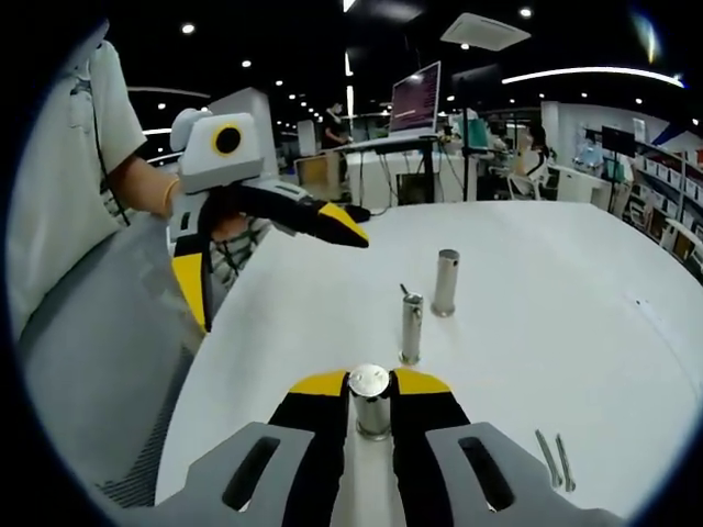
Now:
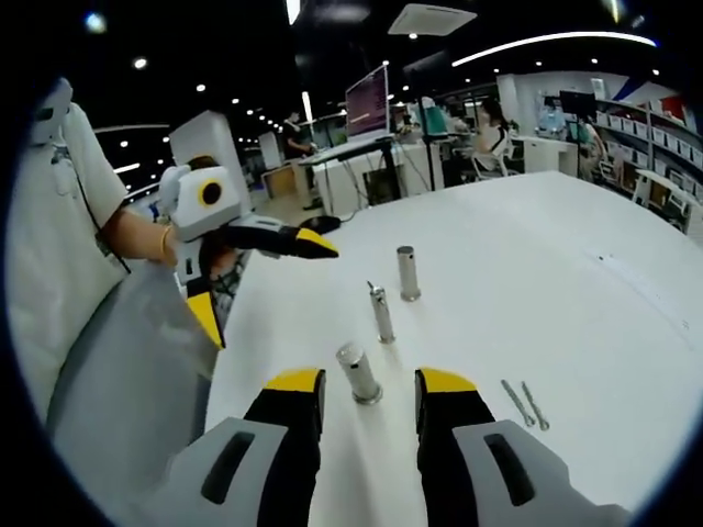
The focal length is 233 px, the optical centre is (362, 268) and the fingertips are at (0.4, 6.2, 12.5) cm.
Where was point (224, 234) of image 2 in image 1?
[235, 194]
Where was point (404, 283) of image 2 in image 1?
[438, 295]
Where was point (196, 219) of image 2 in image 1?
[204, 168]
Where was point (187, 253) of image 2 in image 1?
[187, 206]
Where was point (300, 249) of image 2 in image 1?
[321, 229]
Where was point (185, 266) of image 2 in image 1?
[180, 220]
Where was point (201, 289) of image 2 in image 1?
[193, 249]
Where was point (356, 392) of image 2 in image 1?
[363, 424]
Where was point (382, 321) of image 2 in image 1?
[411, 336]
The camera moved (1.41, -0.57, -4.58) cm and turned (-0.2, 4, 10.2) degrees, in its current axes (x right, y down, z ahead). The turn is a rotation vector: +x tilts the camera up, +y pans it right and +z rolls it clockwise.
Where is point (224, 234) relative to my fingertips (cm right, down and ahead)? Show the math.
Same point in image 1: (235, 194)
Lens distortion: too large to triangulate
Depth by eye ≈ 22.1 cm
Right of the camera ≈ -15.1 cm
Down from the camera ≈ -3.7 cm
Offset = (right, down, depth) − fingertips = (-15.1, -3.7, 22.1) − (0.4, 6.2, 12.5) = (-15.5, -9.9, 9.6) cm
If I closed now, would that point be between the fingertips? no
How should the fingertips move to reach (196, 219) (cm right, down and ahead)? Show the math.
Same point in image 1: (204, 168)
Lens distortion: noticeable, but triangulation still works here
Without the rotation = (204, 168) rotated by (0.2, -4, -10.2) degrees = (162, 194)
Disparity in x = 162 − 196 = -34 px
Pixels from centre = 162 − 362 = -200 px
Depth = (focal length × move right − pixels from centre × move ahead) ÷ disparity = (233 × 1.41 − (-200) × (-4.58)) ÷ (-34) = (328.53 − 916) ÷ (-34) = -587.47 ÷ (-34) = 17.3 cm
Right of the camera ≈ -15.5 cm
Down from the camera ≈ -4.6 cm
Offset = (right, down, depth) − fingertips = (-15.5, -4.6, 17.3) − (0.4, 6.2, 12.5) = (-15.9, -10.8, 4.8) cm
If I closed now, would that point be between the fingertips? no
